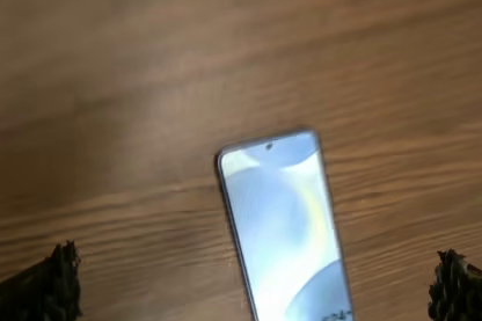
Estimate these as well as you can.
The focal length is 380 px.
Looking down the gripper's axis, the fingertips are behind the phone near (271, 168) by 6.1in.
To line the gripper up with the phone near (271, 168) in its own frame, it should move 0.3in to the right and 2.3in down.
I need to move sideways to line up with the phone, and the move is 0.3in to the right.
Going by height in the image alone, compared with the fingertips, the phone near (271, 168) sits higher.
